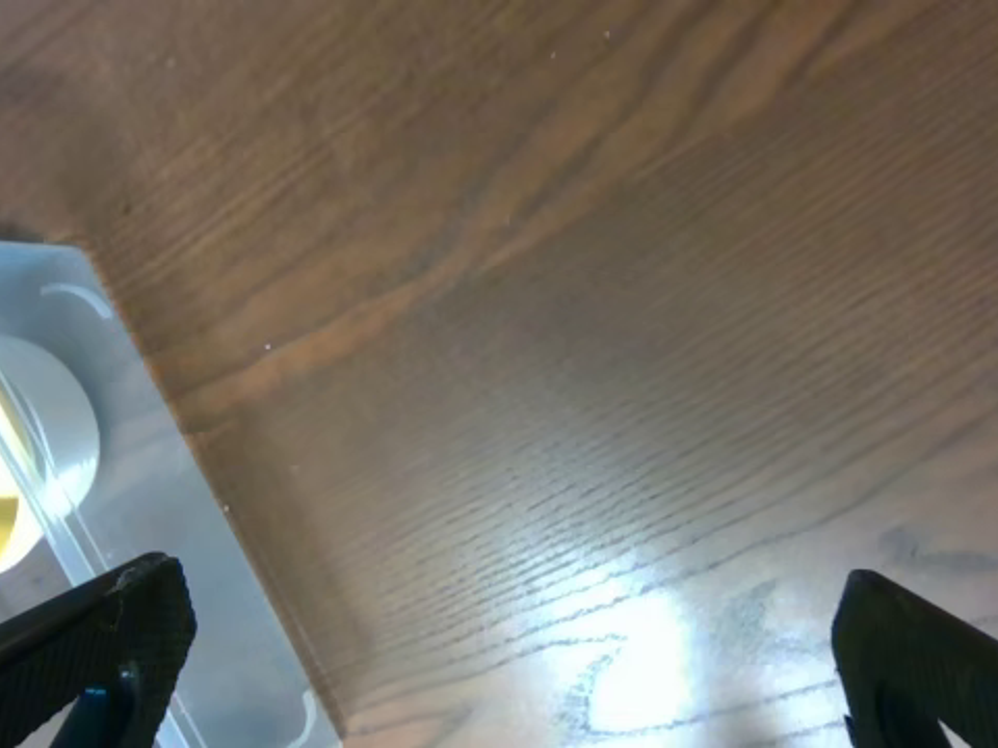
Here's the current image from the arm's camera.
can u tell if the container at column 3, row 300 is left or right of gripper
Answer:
left
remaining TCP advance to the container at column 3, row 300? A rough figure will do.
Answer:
8 inches
